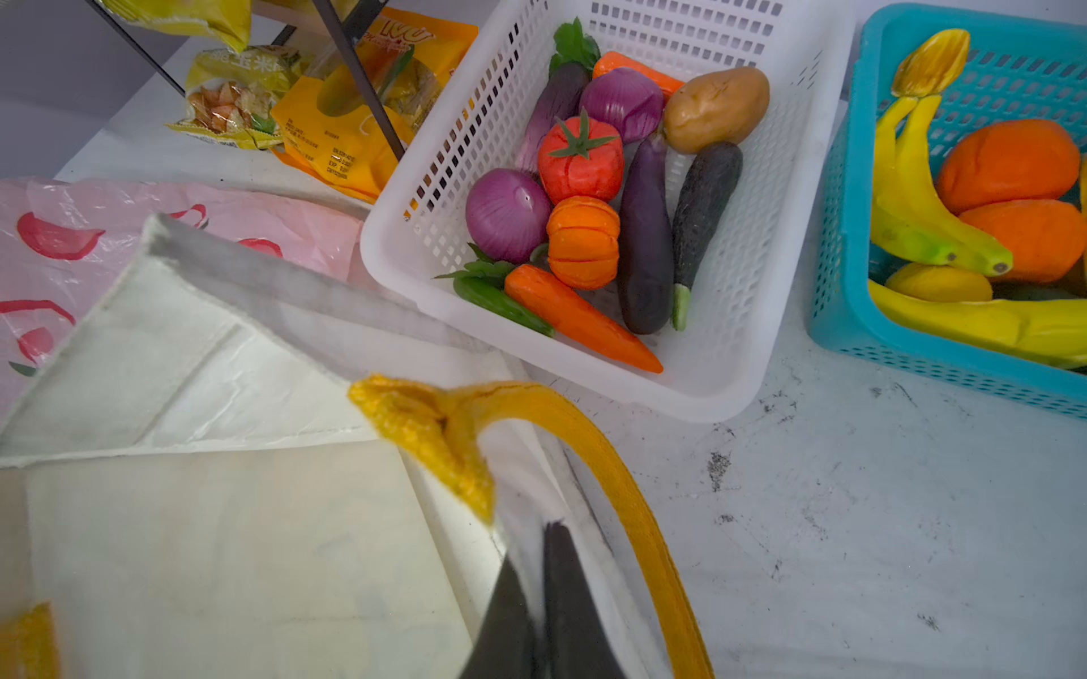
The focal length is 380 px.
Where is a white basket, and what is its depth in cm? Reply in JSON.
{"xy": [735, 352], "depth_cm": 22.5}
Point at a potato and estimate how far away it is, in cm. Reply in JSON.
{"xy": [715, 109], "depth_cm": 32.2}
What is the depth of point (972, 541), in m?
0.27
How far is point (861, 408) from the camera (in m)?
0.30
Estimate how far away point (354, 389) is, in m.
0.07
